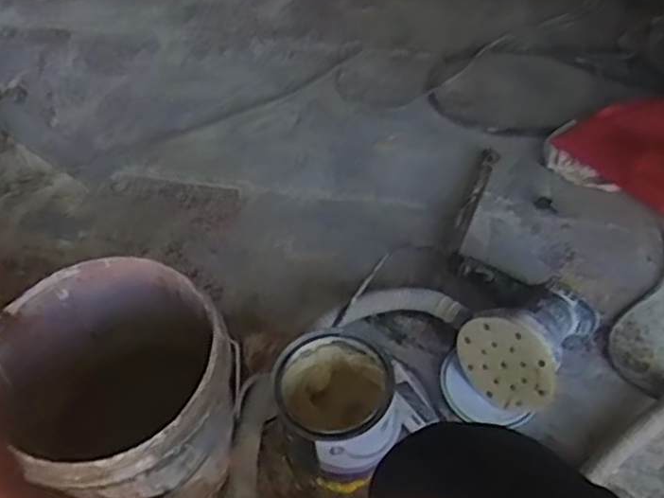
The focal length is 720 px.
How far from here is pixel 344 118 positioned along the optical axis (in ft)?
4.452

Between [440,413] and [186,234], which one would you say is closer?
[440,413]

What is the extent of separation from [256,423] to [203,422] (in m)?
0.181

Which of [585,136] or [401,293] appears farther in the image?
[585,136]

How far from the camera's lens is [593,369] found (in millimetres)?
1022

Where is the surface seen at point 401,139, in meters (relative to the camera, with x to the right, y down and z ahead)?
(0.128, -0.201, 1.327)

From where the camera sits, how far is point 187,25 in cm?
157.1

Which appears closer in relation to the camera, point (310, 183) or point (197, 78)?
point (310, 183)

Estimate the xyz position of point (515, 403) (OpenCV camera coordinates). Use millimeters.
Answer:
(245, 207, 956)

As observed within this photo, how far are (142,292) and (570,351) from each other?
23.50 inches

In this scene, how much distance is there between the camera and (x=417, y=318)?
1045mm

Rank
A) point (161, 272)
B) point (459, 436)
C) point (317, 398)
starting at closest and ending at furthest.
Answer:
point (459, 436), point (161, 272), point (317, 398)

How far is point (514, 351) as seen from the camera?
923mm

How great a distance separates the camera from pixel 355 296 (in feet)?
3.379

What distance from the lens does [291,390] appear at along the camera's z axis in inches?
37.92

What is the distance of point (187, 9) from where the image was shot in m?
1.607

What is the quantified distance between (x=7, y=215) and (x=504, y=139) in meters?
0.889

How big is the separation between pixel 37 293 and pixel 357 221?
0.546 m

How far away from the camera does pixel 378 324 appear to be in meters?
1.072

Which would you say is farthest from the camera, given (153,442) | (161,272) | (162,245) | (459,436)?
(162,245)

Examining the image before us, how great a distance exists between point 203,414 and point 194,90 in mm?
843

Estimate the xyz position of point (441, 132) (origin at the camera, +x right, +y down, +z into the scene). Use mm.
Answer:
(200, -213, 1315)

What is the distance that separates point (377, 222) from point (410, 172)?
11.6 cm
